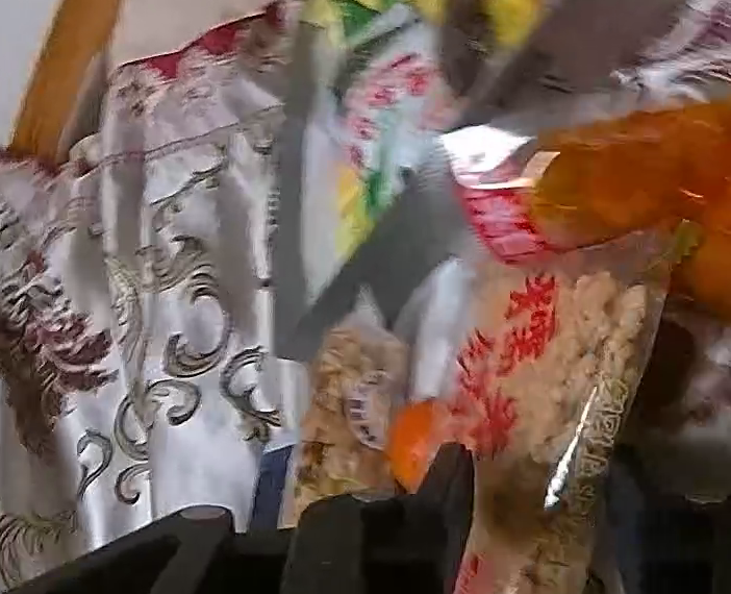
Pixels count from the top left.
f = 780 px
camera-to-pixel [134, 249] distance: 575 mm
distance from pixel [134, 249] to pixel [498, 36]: 375 mm
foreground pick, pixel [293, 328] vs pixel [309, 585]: pixel [309, 585]
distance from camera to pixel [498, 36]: 283 mm
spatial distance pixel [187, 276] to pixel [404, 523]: 419 mm
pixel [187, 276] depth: 499 mm
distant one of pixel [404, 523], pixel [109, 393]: pixel [109, 393]
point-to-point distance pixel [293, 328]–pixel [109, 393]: 280 mm
